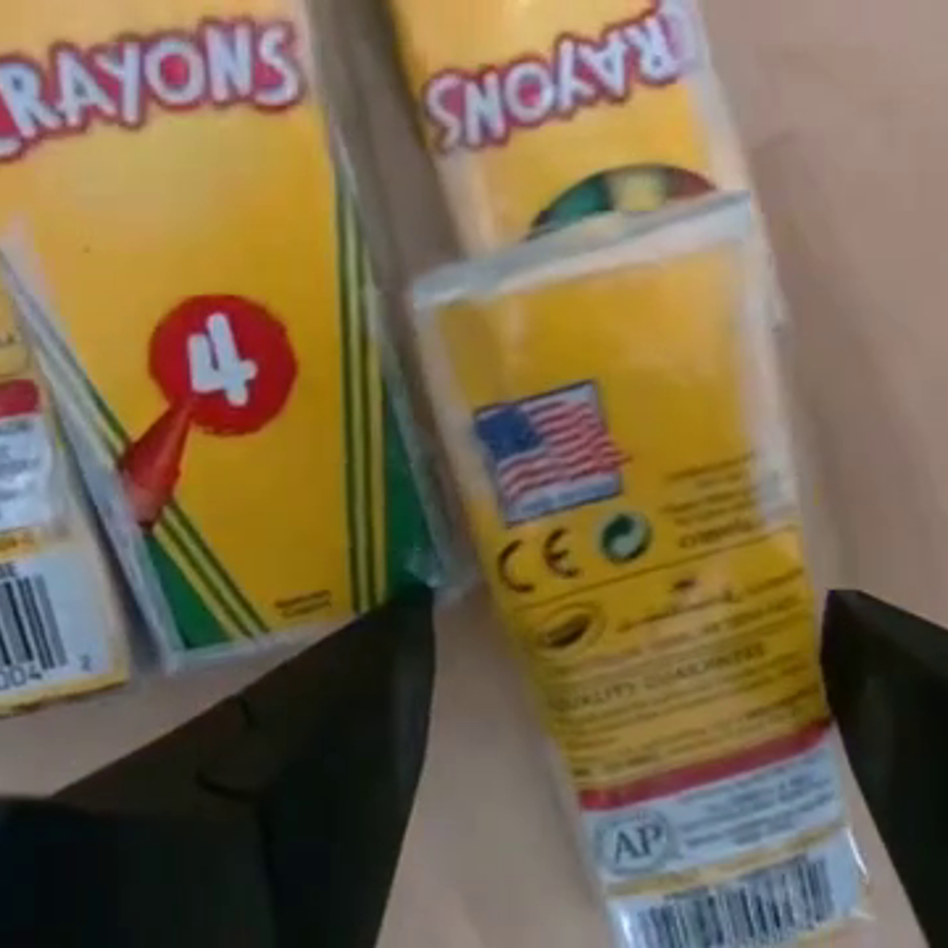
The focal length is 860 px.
How far above or below the gripper's pointing line is the glossy yellow crayon box @ 127,106 in the wrist camera image? Tell me briefly. -> Shift 0.061 m up to line up.
In a straight line, how far is the yellow-orange crayon box @ 567,90 from the fingertips? Tell me briefly. -> Roughly 0.063 m.
How much do the fingers need to go left or right to get in line with the glossy yellow crayon box @ 127,106? Tell me briefly. -> Something like 0.053 m to the left.
